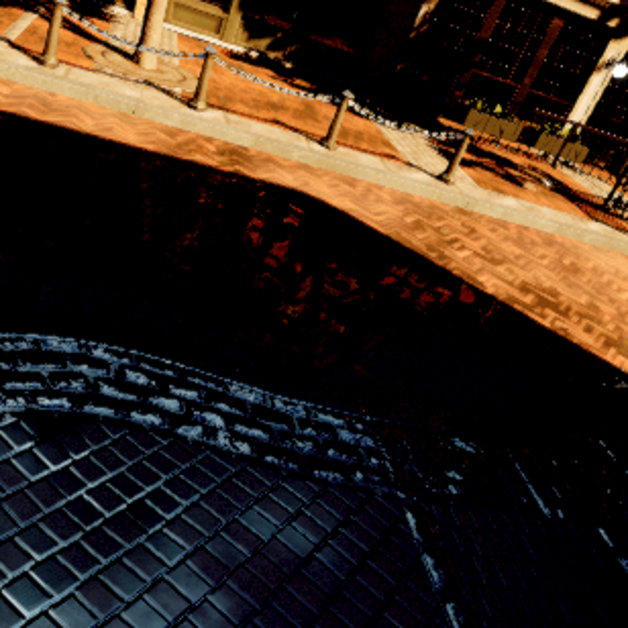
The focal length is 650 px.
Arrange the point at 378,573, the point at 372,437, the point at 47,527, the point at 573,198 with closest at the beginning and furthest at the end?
the point at 47,527 < the point at 378,573 < the point at 372,437 < the point at 573,198

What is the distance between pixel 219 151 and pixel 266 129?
137 cm

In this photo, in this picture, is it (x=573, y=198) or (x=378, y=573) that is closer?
(x=378, y=573)

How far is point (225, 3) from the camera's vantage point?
1350cm

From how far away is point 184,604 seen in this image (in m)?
2.70

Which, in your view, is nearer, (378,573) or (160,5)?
(378,573)

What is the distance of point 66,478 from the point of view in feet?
10.2

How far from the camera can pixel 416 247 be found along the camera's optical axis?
305 inches

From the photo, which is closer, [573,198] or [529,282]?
[529,282]

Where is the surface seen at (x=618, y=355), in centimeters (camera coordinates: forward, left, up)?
(711, -317, -43)

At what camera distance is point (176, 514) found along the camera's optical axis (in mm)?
3119

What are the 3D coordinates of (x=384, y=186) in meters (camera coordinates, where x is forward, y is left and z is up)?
(9.45, -0.98, 1.84)

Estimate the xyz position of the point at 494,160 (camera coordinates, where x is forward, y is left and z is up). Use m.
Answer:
(13.42, -3.60, 3.12)

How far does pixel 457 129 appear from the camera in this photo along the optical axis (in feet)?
49.5

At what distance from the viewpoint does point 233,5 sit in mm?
13397

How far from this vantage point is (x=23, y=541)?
2744 mm

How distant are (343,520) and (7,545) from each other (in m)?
1.63

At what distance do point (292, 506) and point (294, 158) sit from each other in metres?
6.42

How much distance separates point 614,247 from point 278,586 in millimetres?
9669

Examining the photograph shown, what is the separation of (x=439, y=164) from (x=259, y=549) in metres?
9.27

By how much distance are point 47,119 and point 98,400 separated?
4.68 meters

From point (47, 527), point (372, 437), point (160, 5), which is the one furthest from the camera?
point (160, 5)

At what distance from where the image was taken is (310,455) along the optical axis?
147 inches
